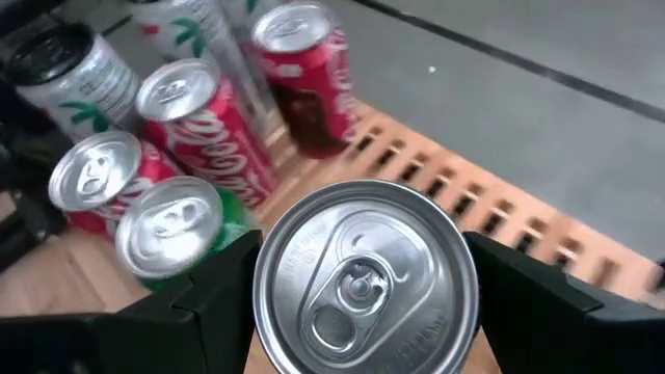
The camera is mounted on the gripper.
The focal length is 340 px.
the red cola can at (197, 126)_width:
2.2 inches
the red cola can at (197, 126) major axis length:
4.9 inches
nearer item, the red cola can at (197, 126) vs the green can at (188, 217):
the green can
